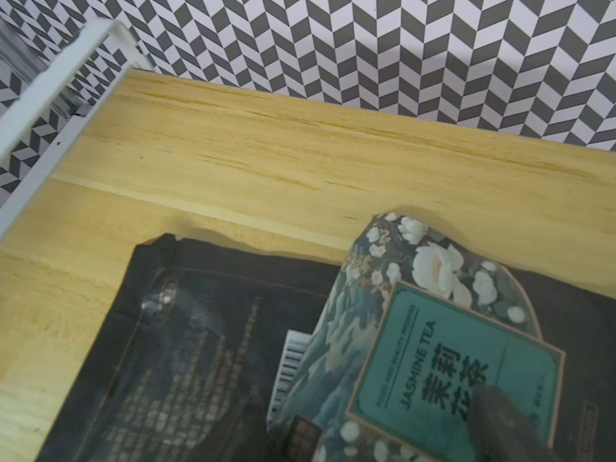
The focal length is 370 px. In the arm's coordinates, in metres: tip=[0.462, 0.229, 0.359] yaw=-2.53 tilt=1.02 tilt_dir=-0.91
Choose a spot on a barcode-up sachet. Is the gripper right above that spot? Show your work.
Barcode-up sachet: pixel (295, 346)
Where the gripper would land: (346, 404)
Error right in the picture ≈ -0.015 m
Error up in the picture ≈ 0.015 m
Picture right, in the arm's axes = (cos(yaw), sin(yaw)) = (cos(-2.53), sin(-2.53)) = (-0.819, -0.574)
Picture up, in the arm's axes = (-sin(yaw), cos(yaw)) = (0.574, -0.819)
Move = error right · picture right + error up · picture up = -0.015 · (-0.819, -0.574) + 0.015 · (0.574, -0.819) = (0.021, -0.004) m
Target = tip + move = (0.462, 0.229) + (0.021, -0.004) = (0.483, 0.225) m
Distance to move = √(0.021² + (-0.004)²) = 0.021 m
Lined up (within 0.02 m)? 0.021 ≥ 0.02, so no
